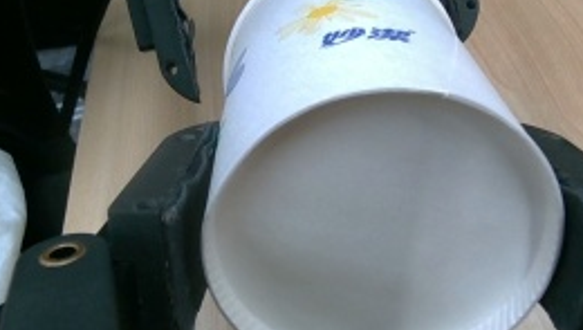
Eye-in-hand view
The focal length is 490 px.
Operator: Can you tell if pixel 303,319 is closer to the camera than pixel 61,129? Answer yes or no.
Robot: yes
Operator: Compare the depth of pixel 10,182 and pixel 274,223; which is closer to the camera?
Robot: pixel 274,223
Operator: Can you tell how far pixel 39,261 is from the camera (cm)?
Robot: approximately 6.8cm
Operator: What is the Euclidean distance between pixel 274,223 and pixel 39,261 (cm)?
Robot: approximately 3.2cm
